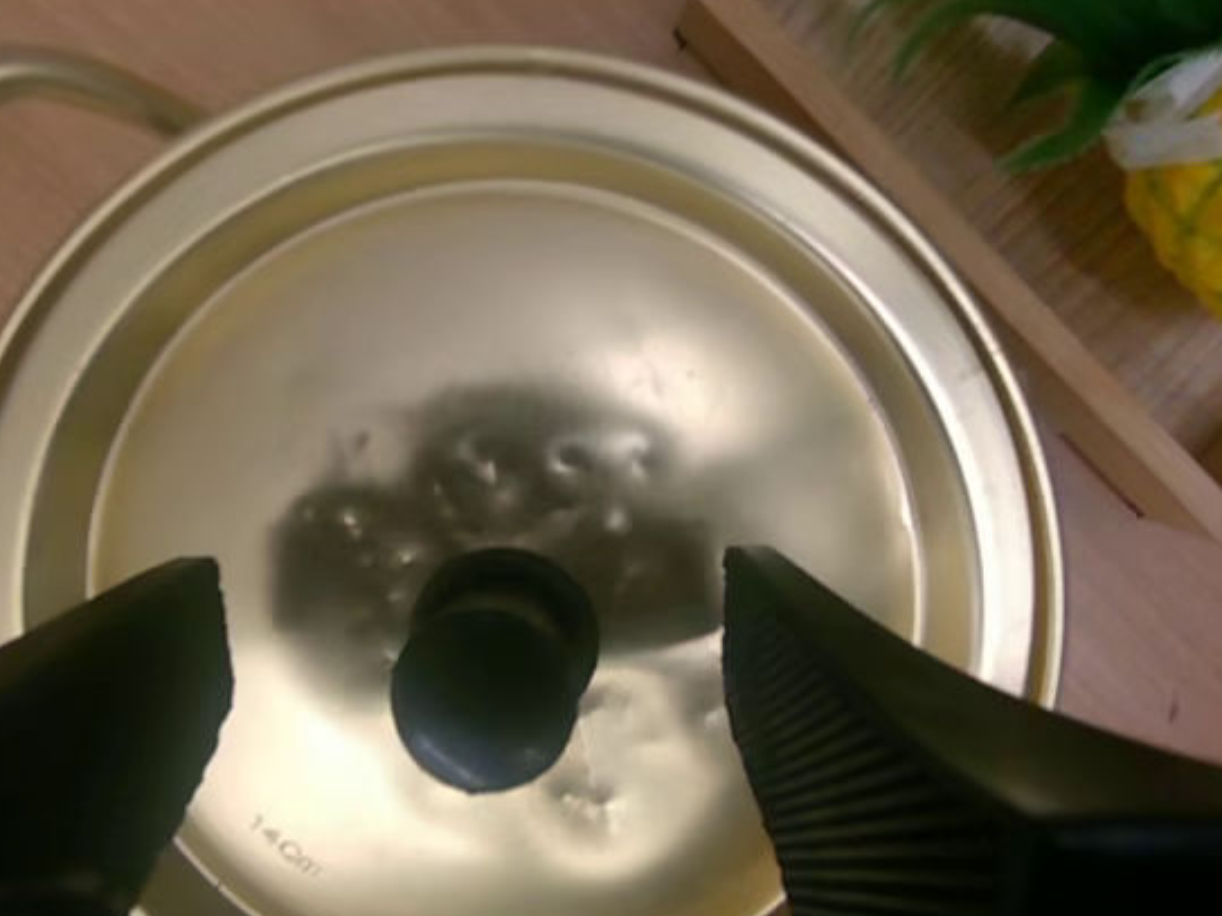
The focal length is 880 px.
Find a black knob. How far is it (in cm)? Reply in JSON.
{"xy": [496, 669], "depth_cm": 10.6}
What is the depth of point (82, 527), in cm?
13.3
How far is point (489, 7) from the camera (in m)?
0.20
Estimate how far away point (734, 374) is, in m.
0.13
